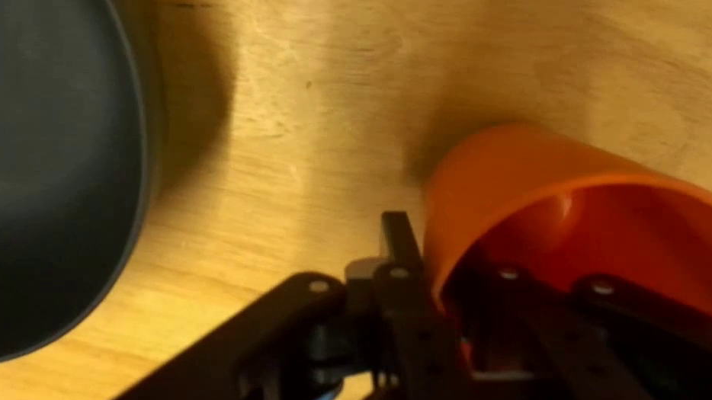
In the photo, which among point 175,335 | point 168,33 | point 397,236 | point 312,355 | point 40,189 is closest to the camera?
point 312,355

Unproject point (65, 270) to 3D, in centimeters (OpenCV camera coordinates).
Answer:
(-10.8, 2.6, 20.1)

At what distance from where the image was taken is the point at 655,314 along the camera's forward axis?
115 millimetres

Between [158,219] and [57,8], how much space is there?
0.289ft

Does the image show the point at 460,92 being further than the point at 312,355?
Yes

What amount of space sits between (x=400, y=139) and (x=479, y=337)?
96 millimetres

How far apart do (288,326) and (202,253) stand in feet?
0.456

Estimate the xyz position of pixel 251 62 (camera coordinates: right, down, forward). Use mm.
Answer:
(-38, -51, 203)

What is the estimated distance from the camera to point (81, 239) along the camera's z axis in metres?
0.208

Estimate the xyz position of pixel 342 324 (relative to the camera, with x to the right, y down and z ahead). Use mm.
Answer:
(-3, 27, 119)

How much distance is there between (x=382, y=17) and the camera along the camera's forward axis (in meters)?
0.195

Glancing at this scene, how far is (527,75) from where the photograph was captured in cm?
20.0

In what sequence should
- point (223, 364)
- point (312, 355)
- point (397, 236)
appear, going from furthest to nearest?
point (397, 236), point (312, 355), point (223, 364)

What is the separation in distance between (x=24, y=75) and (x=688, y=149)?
0.247 m

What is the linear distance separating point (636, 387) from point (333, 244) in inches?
6.01

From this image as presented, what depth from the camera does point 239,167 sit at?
0.219 meters

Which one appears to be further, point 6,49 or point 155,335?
point 155,335

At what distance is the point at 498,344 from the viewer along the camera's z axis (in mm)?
119

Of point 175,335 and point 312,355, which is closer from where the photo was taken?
point 312,355

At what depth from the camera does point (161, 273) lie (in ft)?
0.787

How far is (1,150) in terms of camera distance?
8.63 inches

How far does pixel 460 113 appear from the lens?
0.676 ft

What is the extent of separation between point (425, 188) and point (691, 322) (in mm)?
114
